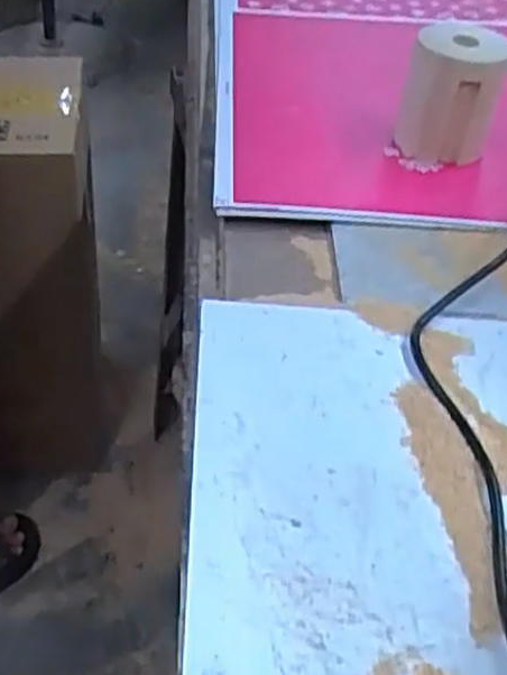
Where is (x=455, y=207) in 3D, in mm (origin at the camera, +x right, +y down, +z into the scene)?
(167, -108, 695)

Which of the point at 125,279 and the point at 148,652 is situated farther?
the point at 125,279

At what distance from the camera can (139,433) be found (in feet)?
4.494

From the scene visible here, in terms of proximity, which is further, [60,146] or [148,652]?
[148,652]

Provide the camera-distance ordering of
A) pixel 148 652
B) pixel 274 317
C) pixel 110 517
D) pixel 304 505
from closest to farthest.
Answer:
pixel 304 505 < pixel 274 317 < pixel 148 652 < pixel 110 517

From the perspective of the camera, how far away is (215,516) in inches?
18.17

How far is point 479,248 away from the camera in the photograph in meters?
0.679

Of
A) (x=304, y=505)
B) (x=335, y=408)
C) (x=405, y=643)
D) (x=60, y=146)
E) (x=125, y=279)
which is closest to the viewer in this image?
(x=405, y=643)

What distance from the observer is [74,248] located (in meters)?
1.046

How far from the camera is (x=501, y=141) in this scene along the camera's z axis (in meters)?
0.769

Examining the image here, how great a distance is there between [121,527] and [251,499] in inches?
32.04

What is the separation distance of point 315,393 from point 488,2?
811 millimetres

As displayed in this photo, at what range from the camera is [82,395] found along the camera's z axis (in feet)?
3.905

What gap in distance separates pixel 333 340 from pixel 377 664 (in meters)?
0.219

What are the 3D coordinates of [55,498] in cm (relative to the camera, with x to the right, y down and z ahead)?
(-30.0, 24.3, 126.4)

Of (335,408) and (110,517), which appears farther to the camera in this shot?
(110,517)

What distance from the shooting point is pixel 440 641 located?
42.4cm

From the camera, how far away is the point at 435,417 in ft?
1.731

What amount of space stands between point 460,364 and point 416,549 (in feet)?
0.501

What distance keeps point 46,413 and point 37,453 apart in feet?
0.283

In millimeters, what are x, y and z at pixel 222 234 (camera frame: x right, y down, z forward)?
(-25, -83, 666)

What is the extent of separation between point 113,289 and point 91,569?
2.384 feet

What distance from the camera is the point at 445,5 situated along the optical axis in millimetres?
1090
